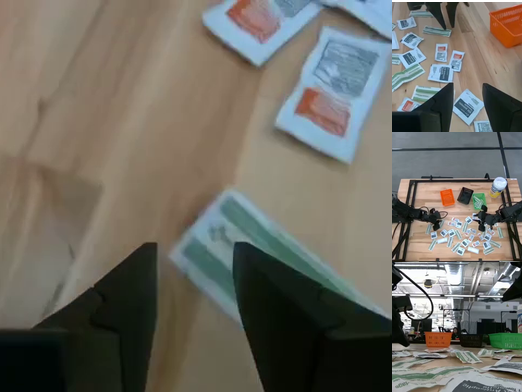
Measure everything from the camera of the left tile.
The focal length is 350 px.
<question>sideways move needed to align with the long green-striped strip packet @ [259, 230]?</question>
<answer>Best guess: 2.3 cm right.</answer>
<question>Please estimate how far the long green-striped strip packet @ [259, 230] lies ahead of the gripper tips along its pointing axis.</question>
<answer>1.7 cm more.</answer>
